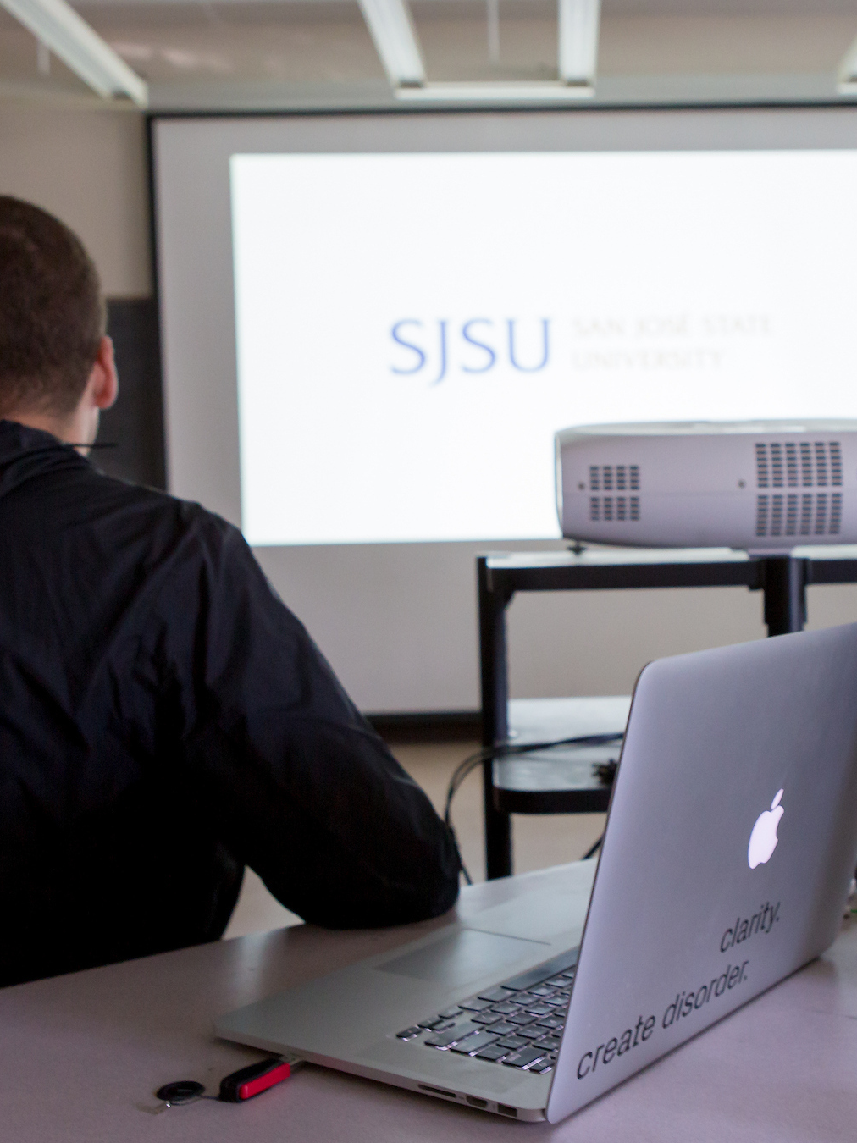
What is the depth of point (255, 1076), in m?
0.661
